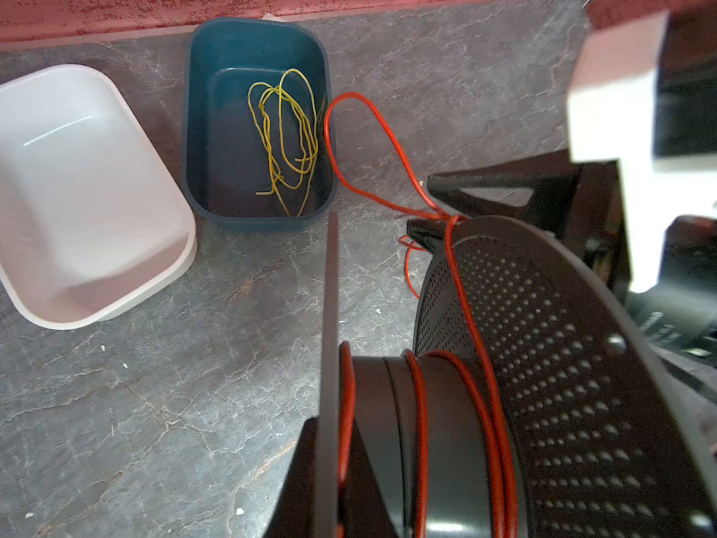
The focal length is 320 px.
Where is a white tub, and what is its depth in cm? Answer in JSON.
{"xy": [76, 209], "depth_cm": 36.0}
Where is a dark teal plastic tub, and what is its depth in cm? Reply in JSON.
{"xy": [243, 52], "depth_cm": 41.5}
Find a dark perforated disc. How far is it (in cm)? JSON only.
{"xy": [619, 470], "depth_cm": 7.1}
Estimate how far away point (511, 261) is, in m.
0.111
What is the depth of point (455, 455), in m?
0.105
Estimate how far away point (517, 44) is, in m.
0.548
